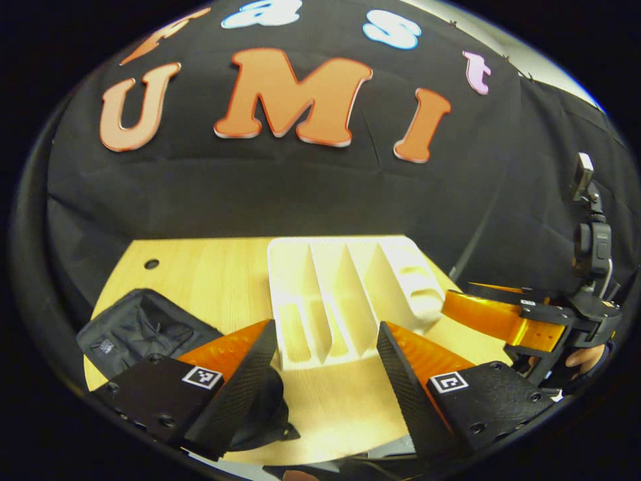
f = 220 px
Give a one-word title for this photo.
Workspace
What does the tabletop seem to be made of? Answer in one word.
Wood
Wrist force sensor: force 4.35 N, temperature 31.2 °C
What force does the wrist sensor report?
4.35 N
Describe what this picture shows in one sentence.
A gripper with black and orange fingers reaches over a light wooden table holding a white divided tray and a dark pouch, with another gripper at the right and big colourful letters on a black curtain behind.
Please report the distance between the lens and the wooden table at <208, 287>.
48.5 centimetres
